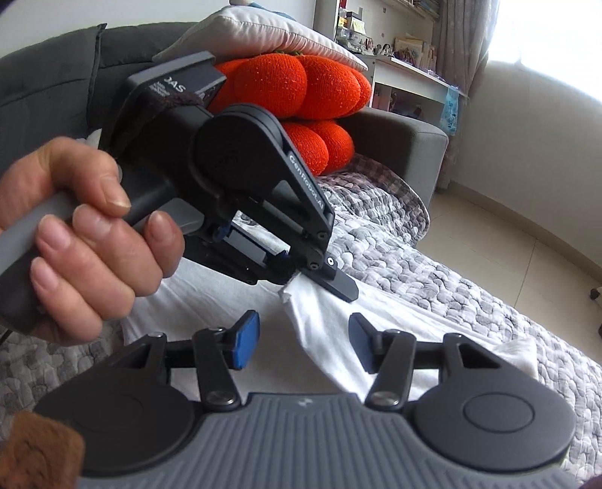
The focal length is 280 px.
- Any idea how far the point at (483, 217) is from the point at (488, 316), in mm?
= 1666
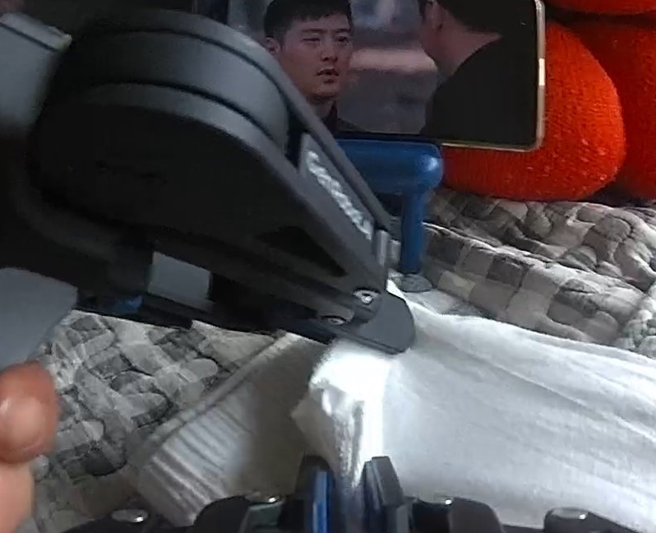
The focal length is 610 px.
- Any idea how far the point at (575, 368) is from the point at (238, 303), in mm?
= 106
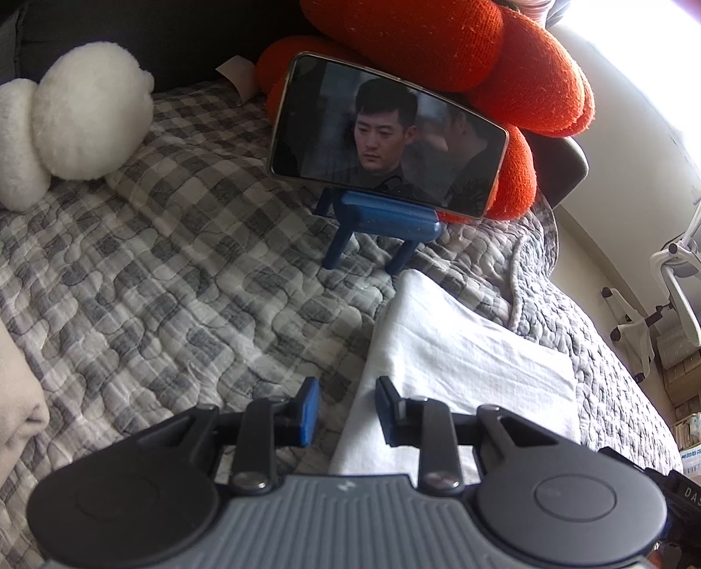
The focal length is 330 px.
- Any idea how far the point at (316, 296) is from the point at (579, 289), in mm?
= 1664
